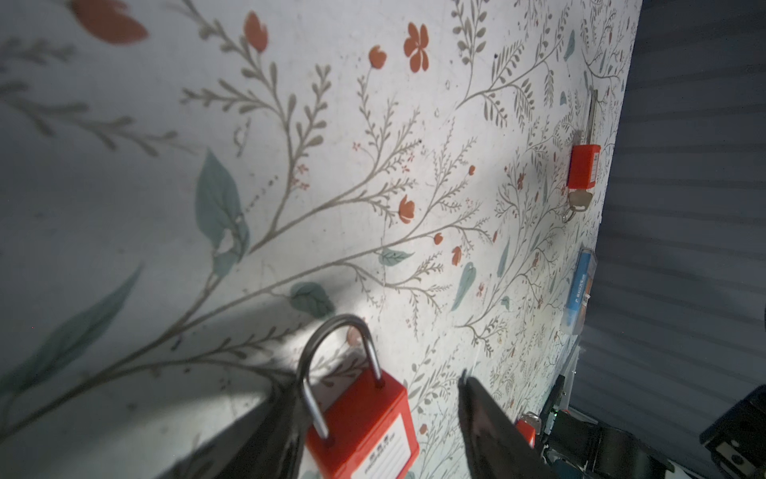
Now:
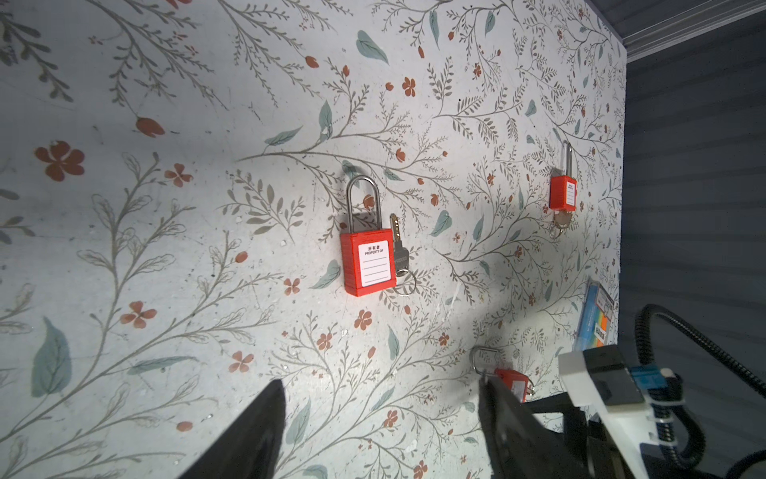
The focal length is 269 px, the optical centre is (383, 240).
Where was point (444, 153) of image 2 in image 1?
[471, 170]
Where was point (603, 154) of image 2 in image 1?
[614, 91]
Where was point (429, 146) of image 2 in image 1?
[450, 168]
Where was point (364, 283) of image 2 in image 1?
out of view
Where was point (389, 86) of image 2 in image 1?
[377, 57]
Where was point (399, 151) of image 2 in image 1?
[403, 203]
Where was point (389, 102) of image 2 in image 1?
[380, 100]
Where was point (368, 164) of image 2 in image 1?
[347, 263]
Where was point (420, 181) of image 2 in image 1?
[438, 238]
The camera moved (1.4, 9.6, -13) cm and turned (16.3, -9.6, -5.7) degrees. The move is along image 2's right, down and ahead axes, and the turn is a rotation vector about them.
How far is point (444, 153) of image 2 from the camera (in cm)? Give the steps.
In image 1: (471, 170)
Lens distortion: small
Corrected for the turn = (471, 170) rotated by (-16.3, 9.6, 5.7) degrees = (524, 258)
Shift in y = 258 - 153 = 105 px
Pixels from centre = 258 - 240 = 18 px
Depth = (focal length * move down - pixels from centre * move ahead) / shift = (269 * 9.6 - 18 * (-13)) / 105 = (2582.4 - (-234)) / 105 = 2816.4 / 105 = 26.8 cm
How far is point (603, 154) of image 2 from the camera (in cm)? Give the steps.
In image 1: (614, 91)
Lens distortion: small, but non-square pixels can throw off triangulation
Depth ≈ 51.9 cm
